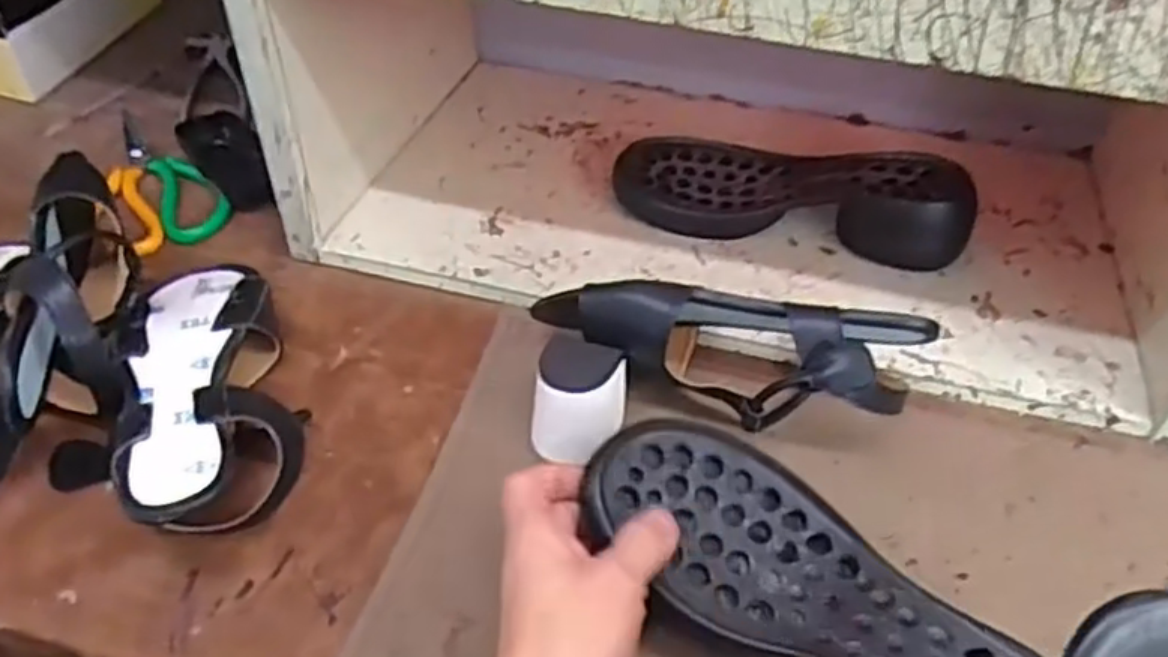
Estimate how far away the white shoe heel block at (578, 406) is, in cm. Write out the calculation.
Edges: (573, 333), (573, 464)
Actual size ≈ 7.6 cm
Size in the image = 464 - 333 = 131 px
Focal length ≈ 930 px
Depth = focal length · actual size / size in the image = 930 · 7.6 / 131 = 54.0 cm
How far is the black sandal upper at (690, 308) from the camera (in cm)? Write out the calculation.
Edges: (555, 295), (928, 342)
Actual size ≈ 21.8 cm
Size in the image = √((928 - 555)² + (342 - 295)²) = 376 px
Depth = focal length · actual size / size in the image = 930 · 21.8 / 376 = 53.9 cm
